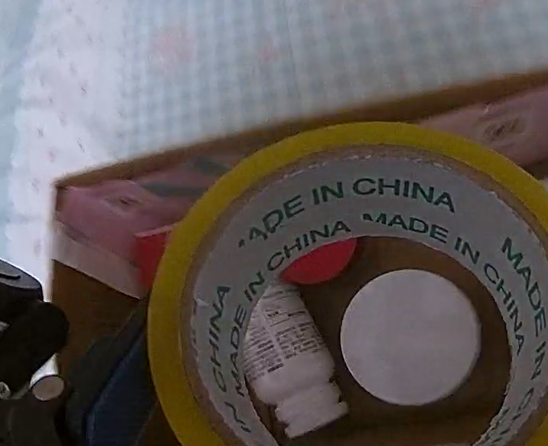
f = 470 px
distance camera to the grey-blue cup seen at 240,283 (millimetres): Not visible.
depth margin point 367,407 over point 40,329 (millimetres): 127
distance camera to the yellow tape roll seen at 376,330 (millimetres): 221
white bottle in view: Yes.
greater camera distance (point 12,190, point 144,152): point 12,190
